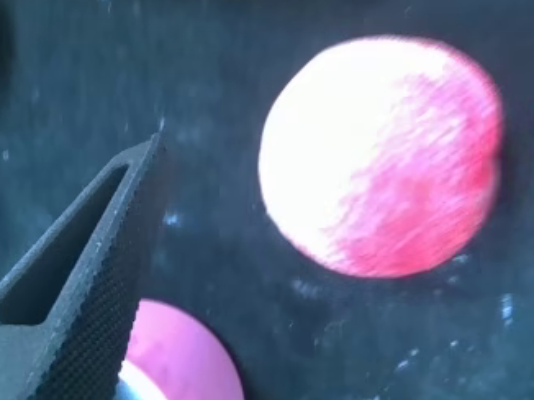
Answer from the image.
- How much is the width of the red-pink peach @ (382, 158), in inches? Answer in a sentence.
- The red-pink peach @ (382, 158) is approximately 2.4 in in width.
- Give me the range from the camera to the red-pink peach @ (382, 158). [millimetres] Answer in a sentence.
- The camera sees the red-pink peach @ (382, 158) at a depth of 121 mm.
